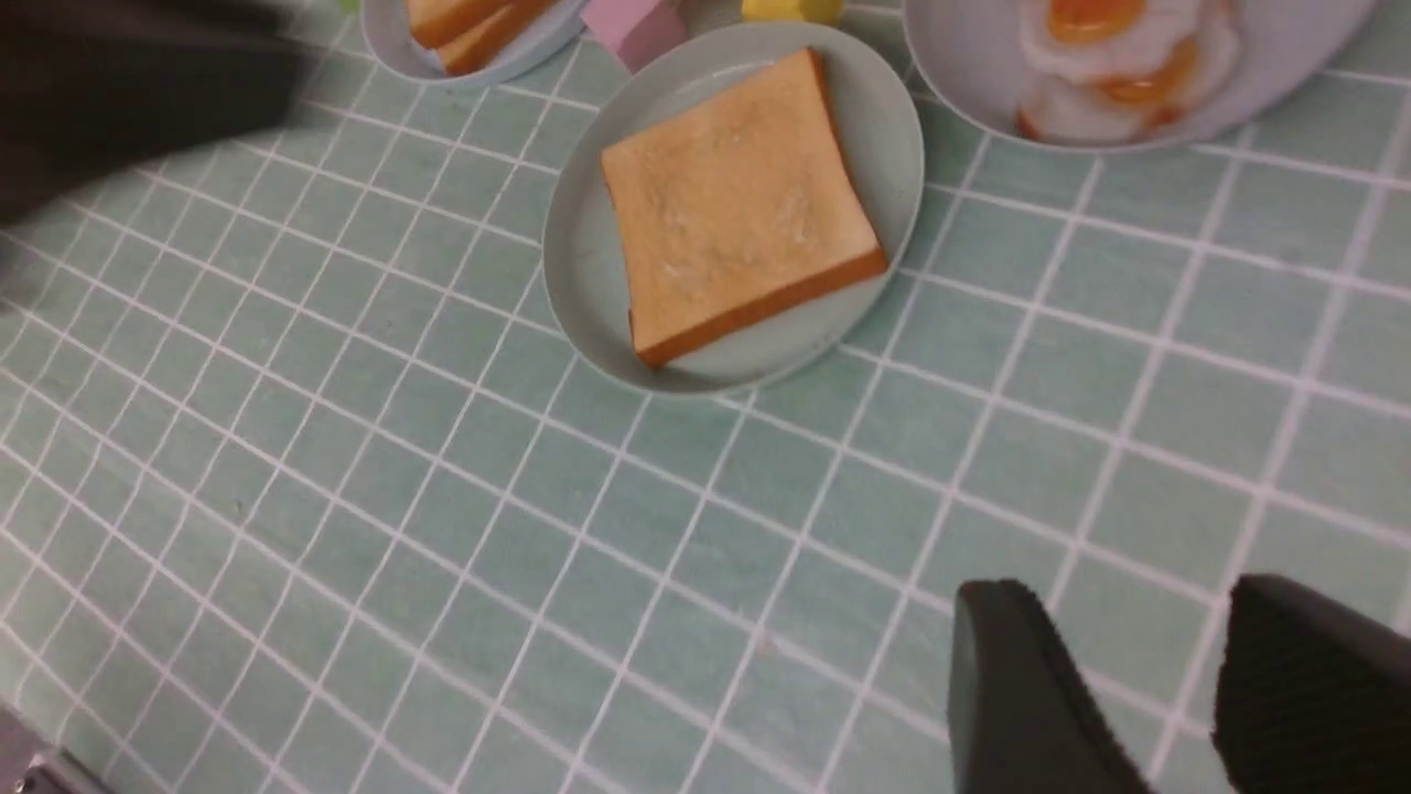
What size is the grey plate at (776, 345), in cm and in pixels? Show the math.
True size: about 18.8 cm
Edges: (586, 358), (884, 60)
Size in pixels = sqrt((884 - 586)^2 + (358 - 60)^2) = 421 px
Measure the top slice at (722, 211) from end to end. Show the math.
True size: about 10.8 cm
Edges: (625, 252), (843, 161)
Size in pixels = sqrt((843 - 625)^2 + (252 - 161)^2) = 236 px
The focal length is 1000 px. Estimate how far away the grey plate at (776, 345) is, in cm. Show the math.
Depth = focal length * true size / size in pixels = 1000 * 18.8 / 421 = 44.7 cm
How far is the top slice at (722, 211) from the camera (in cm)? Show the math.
Depth = focal length * true size / size in pixels = 1000 * 10.8 / 236 = 45.8 cm
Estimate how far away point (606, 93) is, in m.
0.532
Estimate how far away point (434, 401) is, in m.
0.509
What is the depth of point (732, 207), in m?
0.445
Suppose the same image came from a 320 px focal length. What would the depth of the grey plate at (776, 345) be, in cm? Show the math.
Depth = focal length * true size / size in pixels = 320 * 18.8 / 421 = 14.3 cm
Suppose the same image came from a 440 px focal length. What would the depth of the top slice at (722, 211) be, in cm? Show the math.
Depth = focal length * true size / size in pixels = 440 * 10.8 / 236 = 20.1 cm
